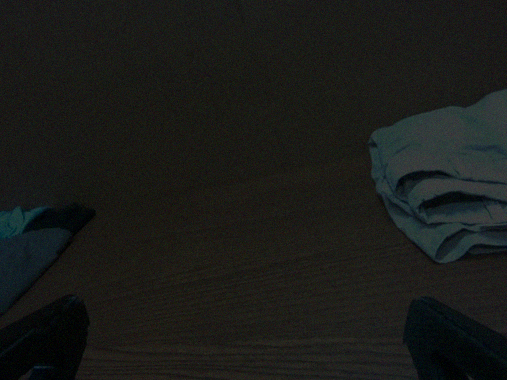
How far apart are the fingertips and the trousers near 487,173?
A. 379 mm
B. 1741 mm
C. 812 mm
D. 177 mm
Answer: A
